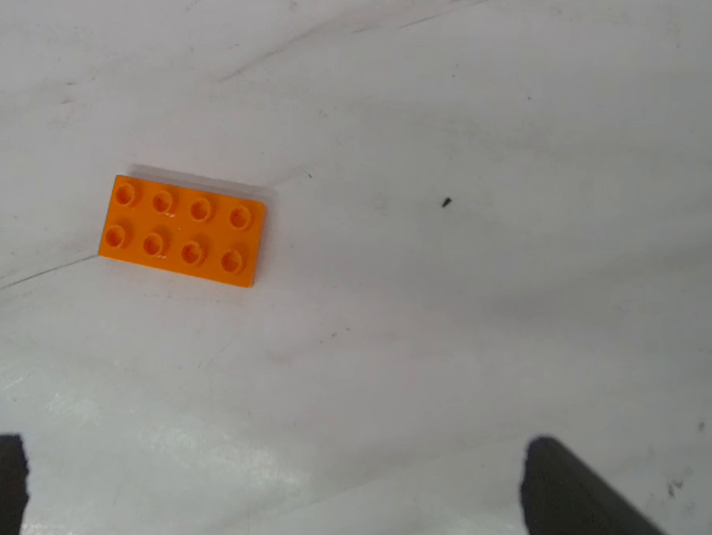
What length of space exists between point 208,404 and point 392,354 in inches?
2.90

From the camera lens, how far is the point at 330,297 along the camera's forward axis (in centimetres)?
21.5

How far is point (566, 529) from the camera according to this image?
9.6 cm

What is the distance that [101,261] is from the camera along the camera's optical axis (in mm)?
213

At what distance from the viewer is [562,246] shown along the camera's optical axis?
0.217 meters

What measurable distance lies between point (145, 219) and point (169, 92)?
2.13 inches

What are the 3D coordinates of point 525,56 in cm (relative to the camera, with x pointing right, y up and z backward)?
(6.7, 8.1, -21.9)

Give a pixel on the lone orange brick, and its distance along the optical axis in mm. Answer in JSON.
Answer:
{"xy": [183, 230], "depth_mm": 206}

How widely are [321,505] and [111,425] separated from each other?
8.6cm

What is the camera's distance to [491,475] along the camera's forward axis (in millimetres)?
214

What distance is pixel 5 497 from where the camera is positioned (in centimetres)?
8.7

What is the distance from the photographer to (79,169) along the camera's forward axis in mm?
214

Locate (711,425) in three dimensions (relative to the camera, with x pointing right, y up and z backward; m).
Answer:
(0.119, -0.048, -0.216)

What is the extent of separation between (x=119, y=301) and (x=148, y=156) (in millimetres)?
58

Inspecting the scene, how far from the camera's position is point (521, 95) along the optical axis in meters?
0.219
